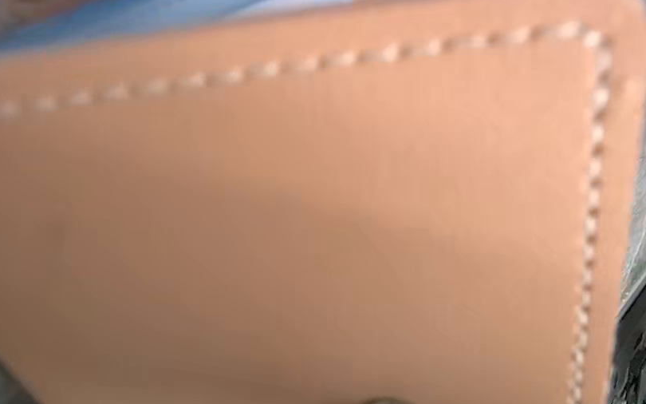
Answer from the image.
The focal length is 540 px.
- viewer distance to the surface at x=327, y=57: 1.8 inches
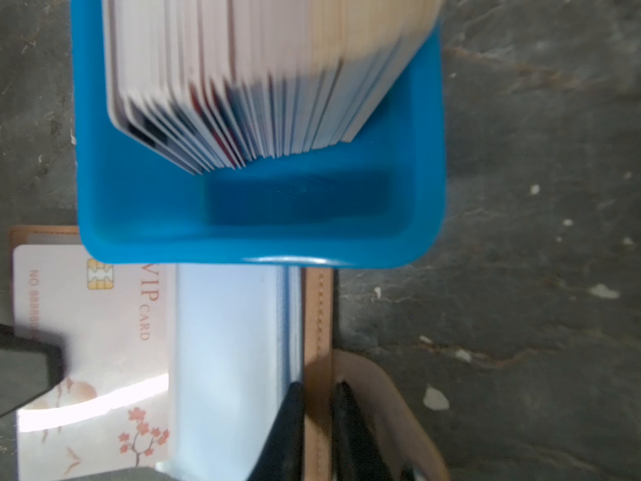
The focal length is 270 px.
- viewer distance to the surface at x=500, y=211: 3.2 inches
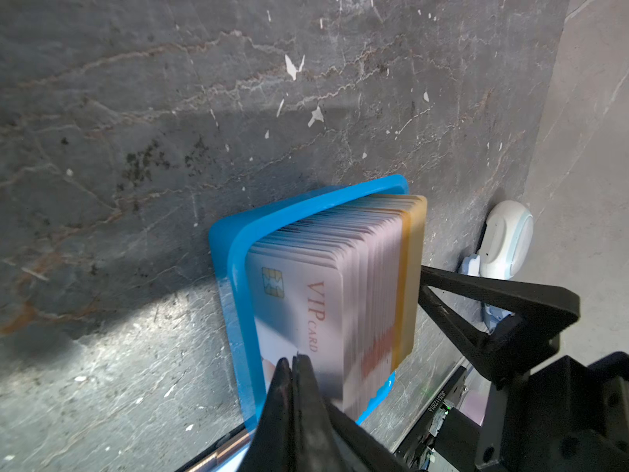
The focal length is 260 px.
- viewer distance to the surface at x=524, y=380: 5.9 inches
